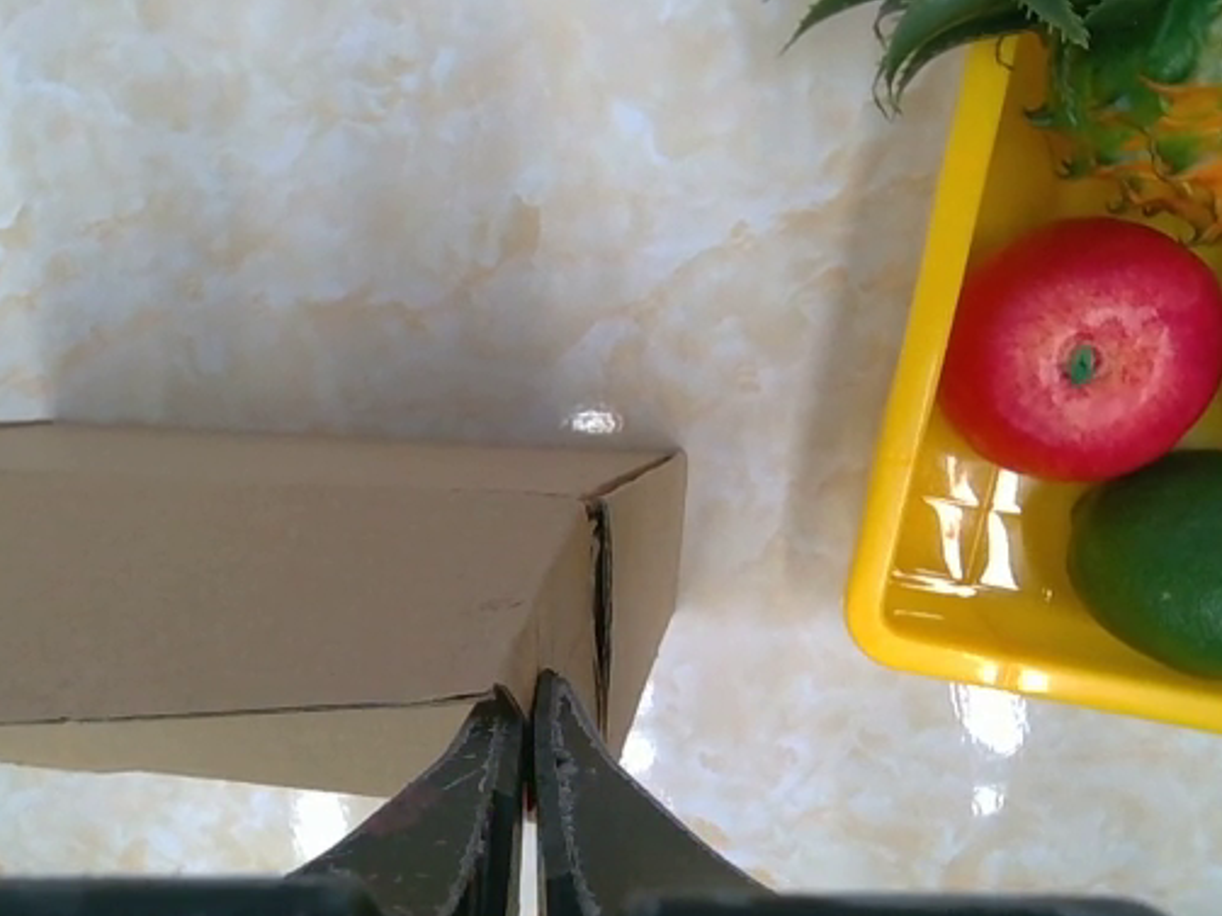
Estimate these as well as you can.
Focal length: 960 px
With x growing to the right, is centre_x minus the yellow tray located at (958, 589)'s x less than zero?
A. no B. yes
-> B.
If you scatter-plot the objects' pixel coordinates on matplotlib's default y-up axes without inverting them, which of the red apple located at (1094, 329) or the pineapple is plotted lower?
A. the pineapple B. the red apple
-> A.
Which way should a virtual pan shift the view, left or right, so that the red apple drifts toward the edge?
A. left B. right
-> A.
